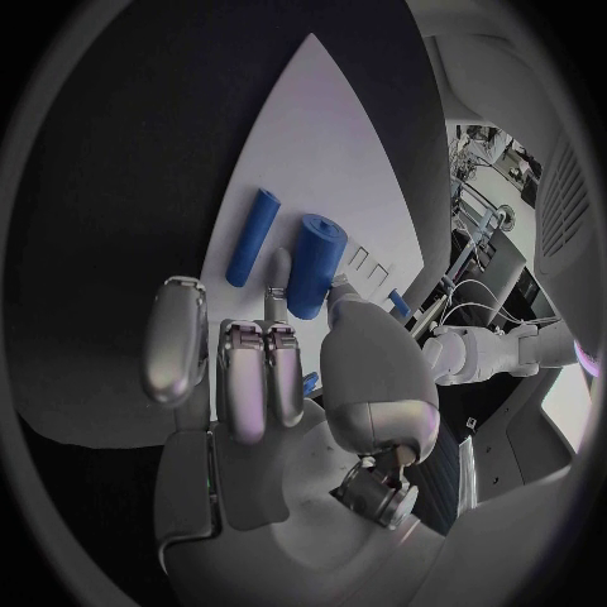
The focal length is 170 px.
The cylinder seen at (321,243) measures 1.0 inches across.
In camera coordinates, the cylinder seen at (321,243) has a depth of 3.8 inches.
